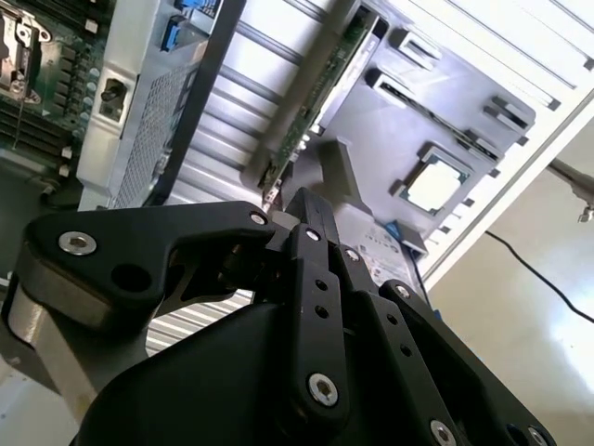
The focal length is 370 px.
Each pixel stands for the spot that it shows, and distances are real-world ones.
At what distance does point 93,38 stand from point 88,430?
32.9cm

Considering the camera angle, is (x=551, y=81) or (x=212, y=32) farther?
(x=551, y=81)

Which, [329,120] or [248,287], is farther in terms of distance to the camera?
[329,120]

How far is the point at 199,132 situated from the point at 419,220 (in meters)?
0.249

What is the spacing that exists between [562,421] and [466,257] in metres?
1.457

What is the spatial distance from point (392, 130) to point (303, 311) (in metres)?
0.306

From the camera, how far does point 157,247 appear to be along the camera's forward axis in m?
0.079

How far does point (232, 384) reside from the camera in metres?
0.063

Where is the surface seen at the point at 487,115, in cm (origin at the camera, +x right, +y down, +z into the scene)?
(17.9, -10.0, 34.1)

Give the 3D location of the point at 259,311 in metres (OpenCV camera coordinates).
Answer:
(-0.008, 0.020, 0.084)

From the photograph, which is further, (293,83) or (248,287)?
(293,83)

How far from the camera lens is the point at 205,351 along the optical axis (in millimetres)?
67

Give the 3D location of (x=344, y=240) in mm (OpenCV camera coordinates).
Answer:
(33, 12, 250)

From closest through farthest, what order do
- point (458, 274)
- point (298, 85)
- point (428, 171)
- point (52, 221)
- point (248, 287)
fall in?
point (52, 221), point (248, 287), point (298, 85), point (428, 171), point (458, 274)

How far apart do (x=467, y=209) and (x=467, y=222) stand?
18 mm

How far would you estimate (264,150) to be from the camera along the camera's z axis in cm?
36.2

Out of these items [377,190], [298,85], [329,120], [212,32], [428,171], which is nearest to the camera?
[329,120]

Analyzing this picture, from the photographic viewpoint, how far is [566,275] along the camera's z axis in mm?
1536

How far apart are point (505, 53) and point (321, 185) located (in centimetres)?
20.2

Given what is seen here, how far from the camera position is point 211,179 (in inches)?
15.09

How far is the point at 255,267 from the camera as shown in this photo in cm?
11.0

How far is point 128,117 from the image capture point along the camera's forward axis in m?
0.183

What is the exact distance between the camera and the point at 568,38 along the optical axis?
0.315 m
